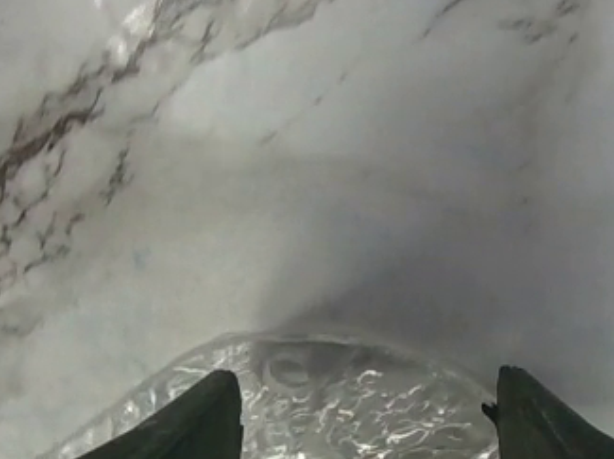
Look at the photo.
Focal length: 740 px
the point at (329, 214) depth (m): 0.144
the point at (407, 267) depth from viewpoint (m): 0.143
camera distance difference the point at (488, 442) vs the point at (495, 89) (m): 0.023
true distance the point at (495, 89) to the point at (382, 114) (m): 0.020
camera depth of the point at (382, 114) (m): 0.134
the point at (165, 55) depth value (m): 0.142
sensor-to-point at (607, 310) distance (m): 0.134
